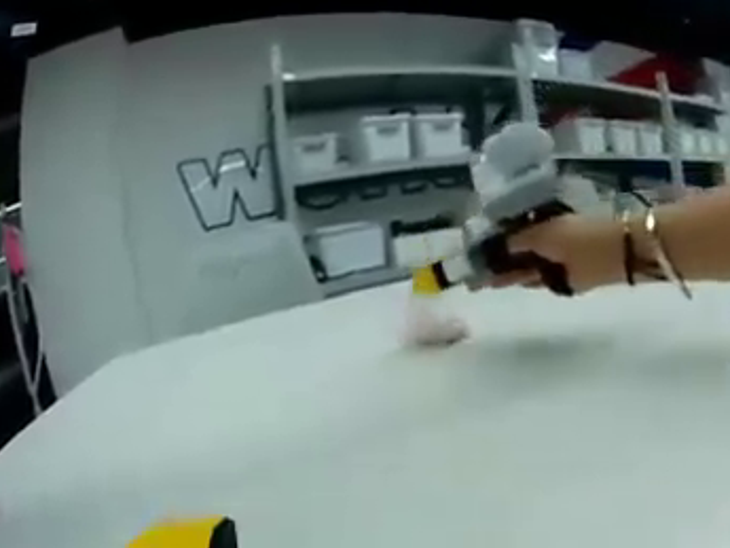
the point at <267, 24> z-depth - 277.8 centimetres
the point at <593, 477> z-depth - 17.3 centimetres
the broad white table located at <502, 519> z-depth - 16.4 centimetres
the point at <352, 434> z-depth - 29.3 centimetres
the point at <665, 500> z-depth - 13.7 centimetres
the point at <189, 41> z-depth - 261.0 centimetres
